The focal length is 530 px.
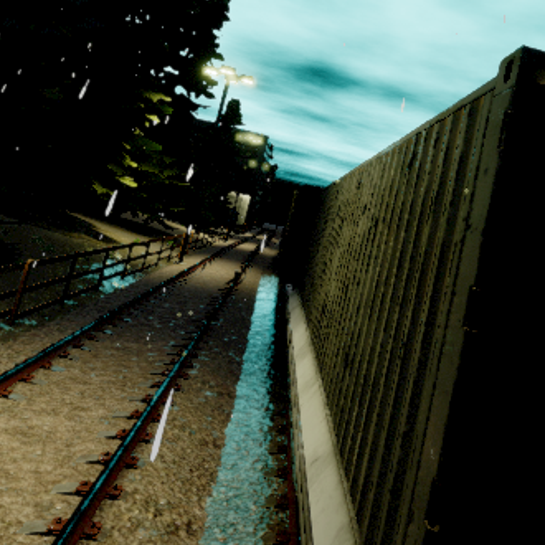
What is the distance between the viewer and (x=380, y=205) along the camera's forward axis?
4469 mm

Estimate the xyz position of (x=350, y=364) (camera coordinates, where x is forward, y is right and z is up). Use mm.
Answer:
(4360, 656, -699)

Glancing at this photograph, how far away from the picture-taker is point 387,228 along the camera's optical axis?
398 cm

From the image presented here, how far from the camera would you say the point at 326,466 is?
13.2 feet

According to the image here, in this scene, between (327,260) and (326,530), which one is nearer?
(326,530)

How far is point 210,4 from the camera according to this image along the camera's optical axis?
33088 millimetres

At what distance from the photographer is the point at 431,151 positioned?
3.08 meters

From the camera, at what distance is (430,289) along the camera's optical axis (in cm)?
263

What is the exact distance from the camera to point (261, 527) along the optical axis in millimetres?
6401

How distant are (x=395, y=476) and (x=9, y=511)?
15.4ft

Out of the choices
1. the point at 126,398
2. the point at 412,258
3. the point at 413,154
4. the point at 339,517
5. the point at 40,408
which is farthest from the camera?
the point at 126,398

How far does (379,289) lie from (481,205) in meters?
2.01

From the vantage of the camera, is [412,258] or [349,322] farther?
[349,322]

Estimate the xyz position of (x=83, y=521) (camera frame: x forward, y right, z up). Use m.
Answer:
(5.93, -1.66, -2.23)

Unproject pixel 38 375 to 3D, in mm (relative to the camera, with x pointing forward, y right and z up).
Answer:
(9605, -3512, -1474)

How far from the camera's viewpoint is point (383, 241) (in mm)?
4005

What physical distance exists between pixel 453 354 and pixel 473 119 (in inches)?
47.0

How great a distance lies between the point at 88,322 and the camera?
43.7 ft

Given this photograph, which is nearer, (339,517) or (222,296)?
(339,517)

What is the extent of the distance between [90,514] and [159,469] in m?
1.26

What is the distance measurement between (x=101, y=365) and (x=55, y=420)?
2.48m

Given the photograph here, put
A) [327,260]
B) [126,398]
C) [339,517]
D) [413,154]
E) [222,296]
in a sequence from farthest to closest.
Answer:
[222,296] → [126,398] → [327,260] → [413,154] → [339,517]

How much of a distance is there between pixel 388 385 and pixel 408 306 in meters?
0.47
